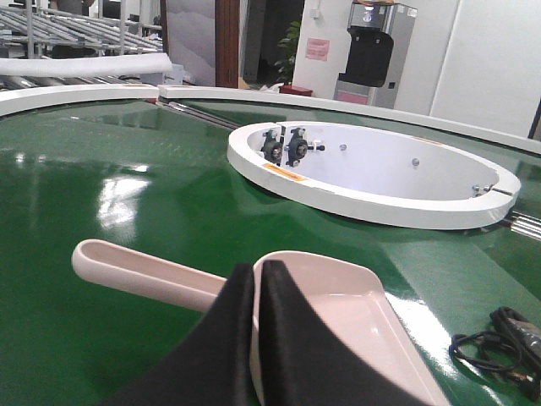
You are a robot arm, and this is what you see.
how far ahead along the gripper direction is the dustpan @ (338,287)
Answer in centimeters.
25.6 cm
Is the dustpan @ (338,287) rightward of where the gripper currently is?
Yes
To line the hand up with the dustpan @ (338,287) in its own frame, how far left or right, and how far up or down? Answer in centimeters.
8.7 cm right, then 18.4 cm down
